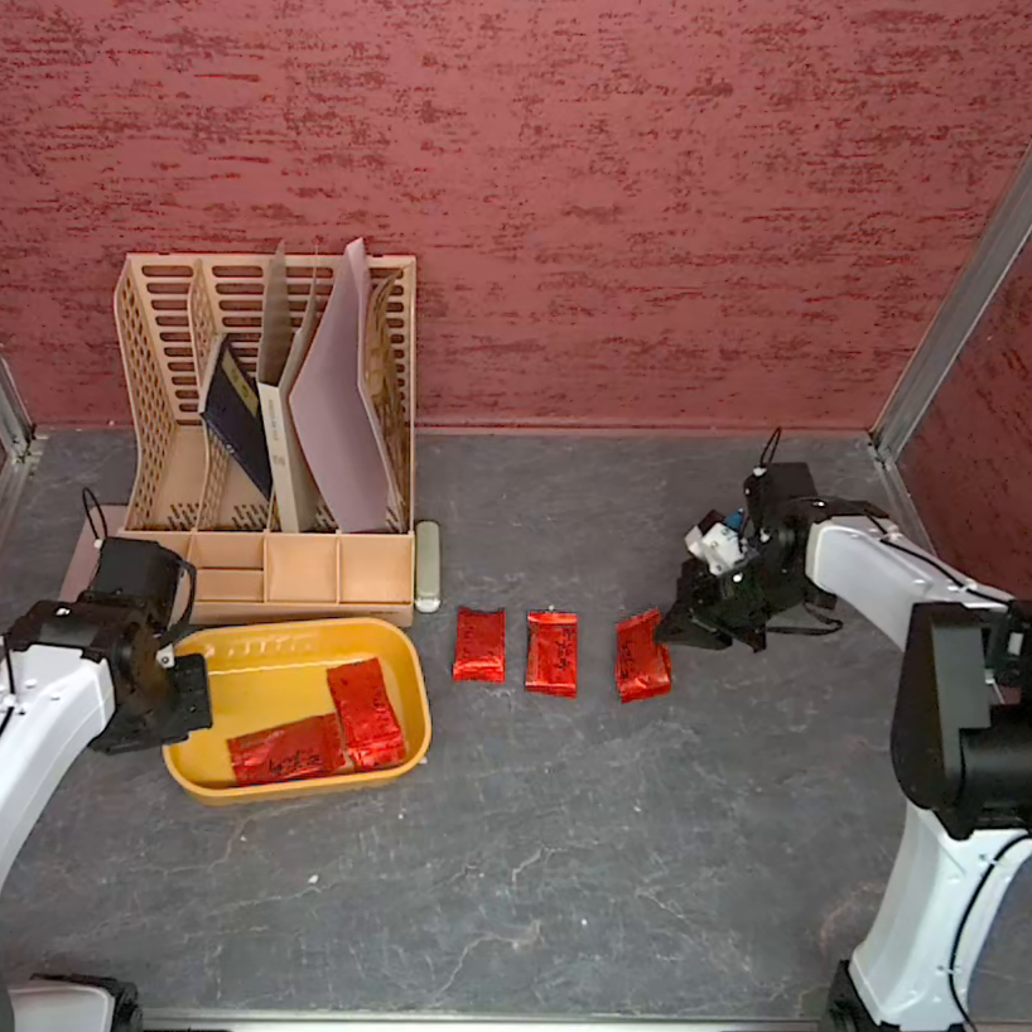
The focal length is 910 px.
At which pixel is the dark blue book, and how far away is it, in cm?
(232, 405), 101.5 cm
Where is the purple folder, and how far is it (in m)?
(336, 404), 0.965 m
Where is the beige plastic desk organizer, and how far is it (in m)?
(273, 396), 0.855 m
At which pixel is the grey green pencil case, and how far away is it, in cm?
(427, 591), 103.6 cm
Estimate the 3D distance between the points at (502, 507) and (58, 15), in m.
0.709
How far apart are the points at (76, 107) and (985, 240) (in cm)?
99.6
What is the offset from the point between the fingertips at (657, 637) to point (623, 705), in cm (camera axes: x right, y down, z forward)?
-3.8, 7.2, -0.8
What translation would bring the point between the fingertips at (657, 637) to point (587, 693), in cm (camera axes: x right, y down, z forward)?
-7.5, 6.0, 0.4
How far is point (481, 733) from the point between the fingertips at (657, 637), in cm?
21.6
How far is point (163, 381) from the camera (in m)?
1.149
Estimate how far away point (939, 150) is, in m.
0.961
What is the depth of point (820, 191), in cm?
99.6
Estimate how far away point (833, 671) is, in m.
1.013
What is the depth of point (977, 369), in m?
1.097
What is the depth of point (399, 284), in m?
1.042
